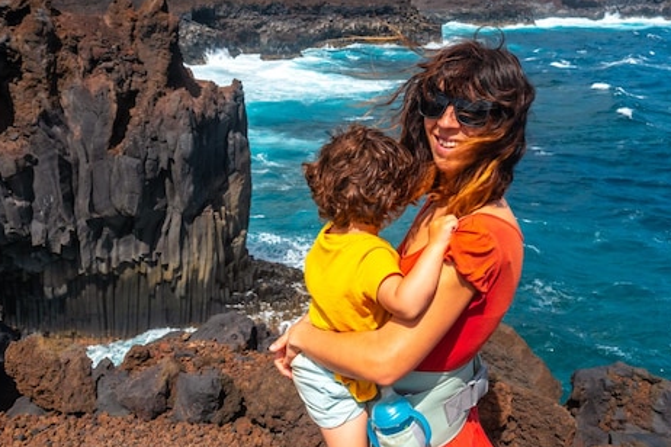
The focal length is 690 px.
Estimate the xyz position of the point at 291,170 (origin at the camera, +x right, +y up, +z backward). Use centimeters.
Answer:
(-141, 170, -2195)

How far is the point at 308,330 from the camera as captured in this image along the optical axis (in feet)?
7.74

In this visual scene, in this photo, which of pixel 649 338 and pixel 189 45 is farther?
pixel 189 45

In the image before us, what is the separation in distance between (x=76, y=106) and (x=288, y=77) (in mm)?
26853

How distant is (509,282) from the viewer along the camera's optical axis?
6.60ft

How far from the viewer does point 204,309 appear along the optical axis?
483 inches

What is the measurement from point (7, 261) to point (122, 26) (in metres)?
4.05

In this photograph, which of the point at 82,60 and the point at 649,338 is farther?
the point at 649,338

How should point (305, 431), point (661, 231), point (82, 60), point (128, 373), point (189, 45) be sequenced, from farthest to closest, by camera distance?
point (189, 45) > point (661, 231) > point (82, 60) > point (128, 373) > point (305, 431)

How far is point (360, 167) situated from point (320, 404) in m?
0.86

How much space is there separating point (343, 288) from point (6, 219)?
29.9 feet

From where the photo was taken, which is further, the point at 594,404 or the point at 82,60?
the point at 82,60

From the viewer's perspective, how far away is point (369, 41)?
9.89 ft

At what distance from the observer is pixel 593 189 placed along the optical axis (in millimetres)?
21182

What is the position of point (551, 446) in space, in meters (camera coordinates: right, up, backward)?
(1.51, -1.56, -4.83)

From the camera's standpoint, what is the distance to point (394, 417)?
84.3 inches

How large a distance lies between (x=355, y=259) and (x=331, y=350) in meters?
0.30

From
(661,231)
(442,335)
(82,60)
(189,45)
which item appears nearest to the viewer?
(442,335)

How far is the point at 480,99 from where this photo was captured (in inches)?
81.5

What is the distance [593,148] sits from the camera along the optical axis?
83.4ft

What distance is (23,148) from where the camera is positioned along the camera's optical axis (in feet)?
31.6

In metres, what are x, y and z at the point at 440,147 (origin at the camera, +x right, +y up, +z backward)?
(0.34, 0.25, -2.23)

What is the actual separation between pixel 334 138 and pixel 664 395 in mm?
5964
